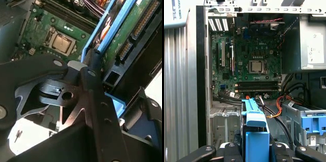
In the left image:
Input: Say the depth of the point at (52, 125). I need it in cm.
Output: 41.8 cm
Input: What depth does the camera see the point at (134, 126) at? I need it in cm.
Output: 12.0 cm
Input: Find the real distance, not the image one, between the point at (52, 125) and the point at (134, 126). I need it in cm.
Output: 31.7 cm
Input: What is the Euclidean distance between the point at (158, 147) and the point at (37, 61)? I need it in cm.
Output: 7.1 cm
